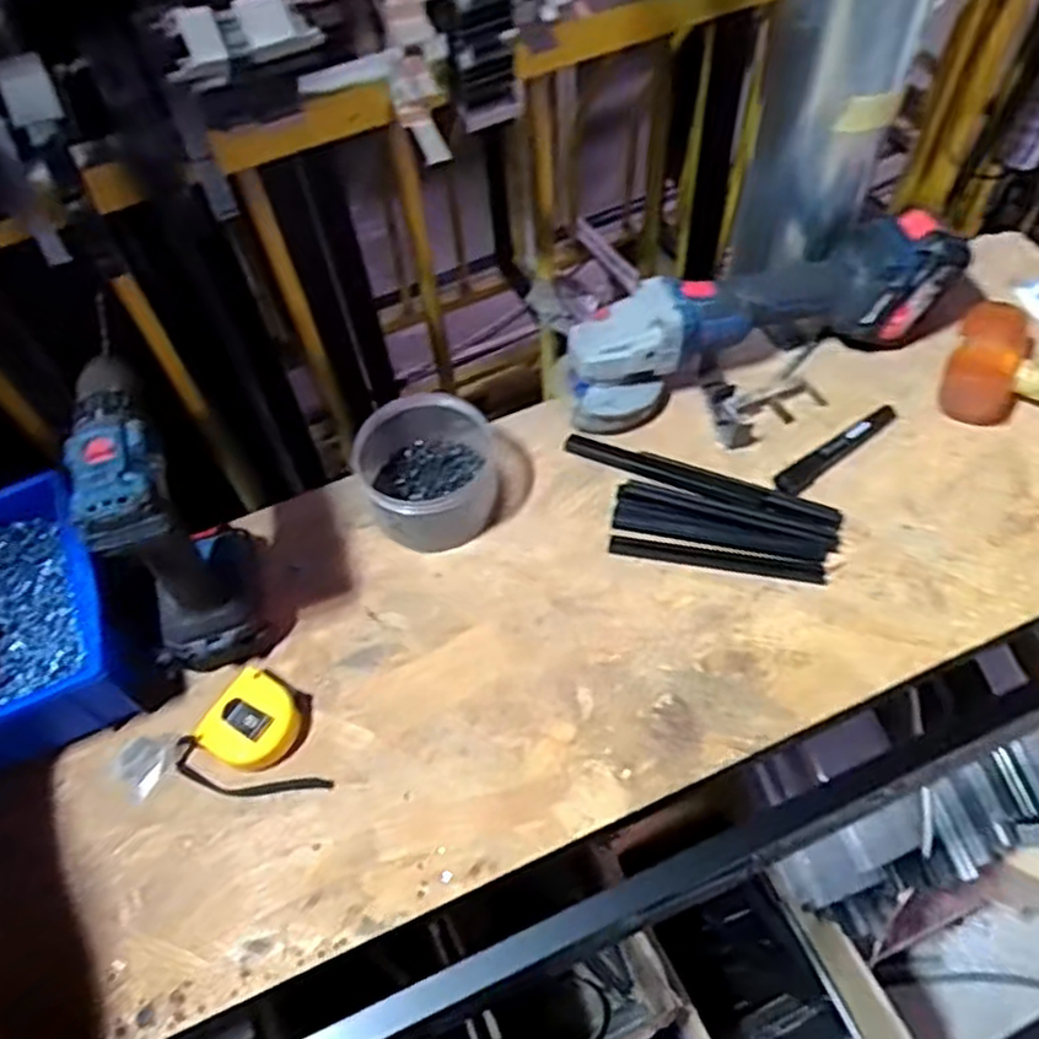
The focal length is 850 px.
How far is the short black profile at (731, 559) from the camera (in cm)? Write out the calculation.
Edge pixels: (608, 544), (825, 576)
Real span ≈ 18.5 cm
Apparent span = √((825 − 608)² + (576 − 544)²) = 219 px
Distance = focal length × real span ÷ apparent span = 850 × 18.5 ÷ 219 = 71.8 cm
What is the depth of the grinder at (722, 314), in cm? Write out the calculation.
Edge pixels: (567, 370), (970, 259)
Real span ≈ 38.6 cm
Apparent span = √((970 − 567)² + (370 − 259)²) = 418 px
Distance = focal length × real span ÷ apparent span = 850 × 38.6 ÷ 418 = 78.5 cm
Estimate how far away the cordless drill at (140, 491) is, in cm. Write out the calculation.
Edge pixels: (96, 293), (271, 645)
Real span ≈ 29.4 cm
Apparent span = √((271 − 96)² + (645 − 293)²) = 393 px
Distance = focal length × real span ÷ apparent span = 850 × 29.4 ÷ 393 = 63.6 cm
